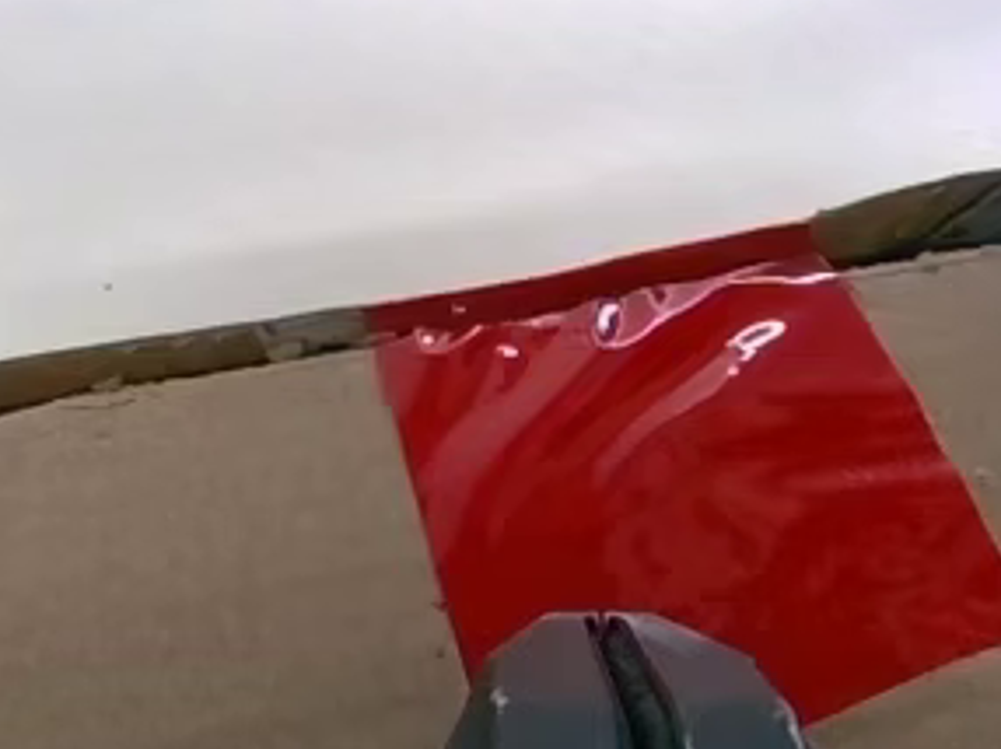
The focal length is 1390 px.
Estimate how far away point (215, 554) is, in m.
0.115
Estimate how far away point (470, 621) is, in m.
0.113
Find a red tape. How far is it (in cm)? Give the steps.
Position in the image: (698, 467)
Edges: (433, 556), (949, 462)
Size in the image = √((949 - 433)² + (556 - 462)²) = 524 px
Actual size ≈ 4.7 cm
Depth = focal length × actual size / size in the image = 1390 × 4.7 / 524 = 12.5 cm
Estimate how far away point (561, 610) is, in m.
0.113
